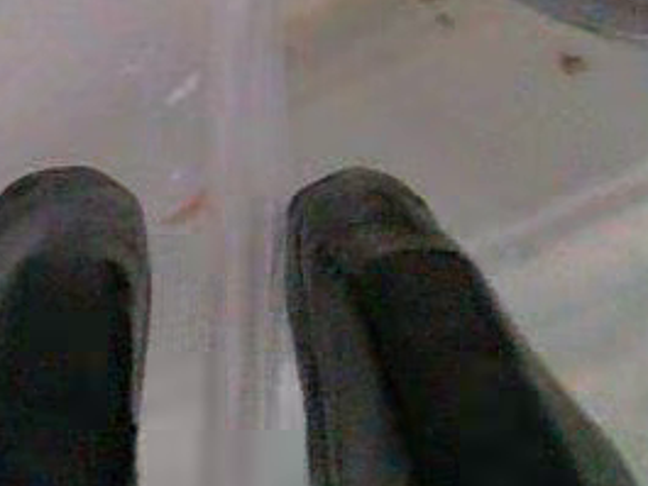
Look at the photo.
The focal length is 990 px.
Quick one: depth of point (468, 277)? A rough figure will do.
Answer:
8 cm or so.
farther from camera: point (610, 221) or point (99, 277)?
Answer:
That's point (610, 221).
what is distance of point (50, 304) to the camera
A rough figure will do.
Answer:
7 cm.
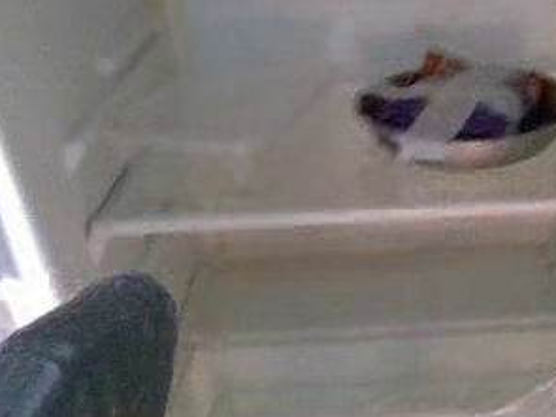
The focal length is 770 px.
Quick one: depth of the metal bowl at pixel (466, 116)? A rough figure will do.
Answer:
50 cm or so.
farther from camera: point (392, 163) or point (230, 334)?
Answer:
That's point (230, 334).
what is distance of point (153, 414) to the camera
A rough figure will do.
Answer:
10 cm.
